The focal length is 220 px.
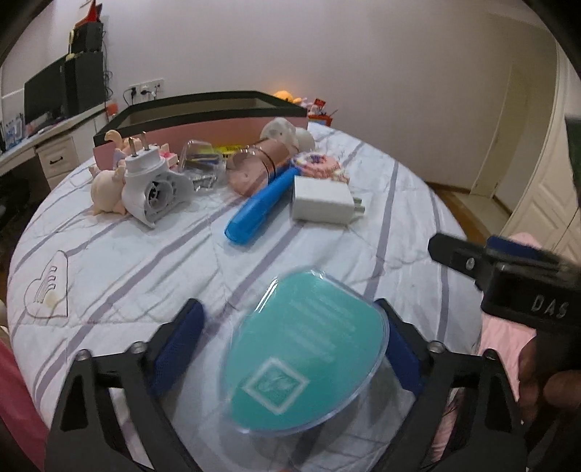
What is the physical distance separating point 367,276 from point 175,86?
58.93 inches

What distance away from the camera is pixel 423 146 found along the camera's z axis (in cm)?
167.8

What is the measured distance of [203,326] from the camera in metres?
0.103

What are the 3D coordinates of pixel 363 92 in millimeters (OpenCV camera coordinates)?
(562, -1053, 1293)

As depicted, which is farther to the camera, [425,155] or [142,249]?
[425,155]

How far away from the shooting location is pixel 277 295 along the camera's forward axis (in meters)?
0.091

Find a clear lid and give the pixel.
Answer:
(305, 358)

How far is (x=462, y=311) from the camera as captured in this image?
0.124 meters

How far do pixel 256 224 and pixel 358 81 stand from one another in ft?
5.331

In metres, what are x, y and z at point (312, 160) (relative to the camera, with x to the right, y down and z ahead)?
(0.029, -0.083, 0.226)

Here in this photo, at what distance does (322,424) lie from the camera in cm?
7.3

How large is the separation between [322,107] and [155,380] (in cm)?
157.6

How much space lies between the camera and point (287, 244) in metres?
0.157

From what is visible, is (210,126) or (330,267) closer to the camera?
(330,267)

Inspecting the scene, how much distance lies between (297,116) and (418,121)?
6.193ft

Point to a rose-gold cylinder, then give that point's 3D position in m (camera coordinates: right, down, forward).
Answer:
(265, 160), at (-0.017, -0.067, 0.183)

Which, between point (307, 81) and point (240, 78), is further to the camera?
point (307, 81)

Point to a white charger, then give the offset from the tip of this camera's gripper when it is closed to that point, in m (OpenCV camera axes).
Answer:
(321, 200), offset (0.029, -0.065, 0.041)

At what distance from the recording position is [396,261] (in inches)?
6.11

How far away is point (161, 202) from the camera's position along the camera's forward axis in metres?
0.168
